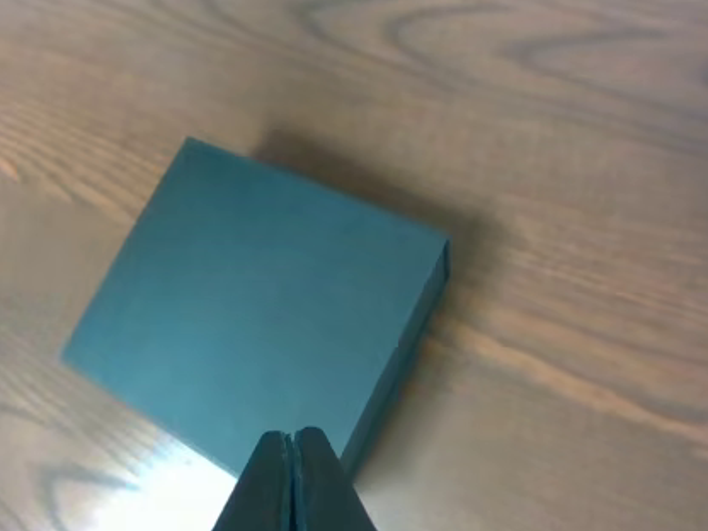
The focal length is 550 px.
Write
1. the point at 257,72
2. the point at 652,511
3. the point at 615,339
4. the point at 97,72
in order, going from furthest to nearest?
the point at 97,72, the point at 257,72, the point at 615,339, the point at 652,511

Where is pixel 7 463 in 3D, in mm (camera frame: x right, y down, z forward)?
(-288, 165, 423)

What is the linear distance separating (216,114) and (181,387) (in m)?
0.26

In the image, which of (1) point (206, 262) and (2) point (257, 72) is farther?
(2) point (257, 72)

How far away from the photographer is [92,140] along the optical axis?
50.5 cm

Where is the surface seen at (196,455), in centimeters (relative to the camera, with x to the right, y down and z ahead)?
(-11.8, 14.2, 40.1)

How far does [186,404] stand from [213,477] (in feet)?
0.32

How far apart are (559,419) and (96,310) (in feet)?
1.03

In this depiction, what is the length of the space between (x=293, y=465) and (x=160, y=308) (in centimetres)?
29.5

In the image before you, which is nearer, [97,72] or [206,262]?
[206,262]

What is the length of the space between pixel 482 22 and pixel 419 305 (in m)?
0.27

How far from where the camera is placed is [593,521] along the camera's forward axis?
352 mm

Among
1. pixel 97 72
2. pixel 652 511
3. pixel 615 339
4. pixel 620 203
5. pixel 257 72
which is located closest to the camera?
pixel 652 511

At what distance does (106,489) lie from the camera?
40.4cm

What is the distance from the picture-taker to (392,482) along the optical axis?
376 mm

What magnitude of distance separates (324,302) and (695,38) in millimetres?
340

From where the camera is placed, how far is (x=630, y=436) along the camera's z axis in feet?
1.19

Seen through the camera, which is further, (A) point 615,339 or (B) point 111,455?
(B) point 111,455

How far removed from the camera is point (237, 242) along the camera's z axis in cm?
35.4

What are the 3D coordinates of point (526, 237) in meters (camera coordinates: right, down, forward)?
(0.121, -0.020, 0.411)

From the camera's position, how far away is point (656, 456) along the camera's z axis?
35.8 centimetres

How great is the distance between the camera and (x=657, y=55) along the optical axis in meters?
0.43

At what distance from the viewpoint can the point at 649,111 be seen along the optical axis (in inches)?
16.68
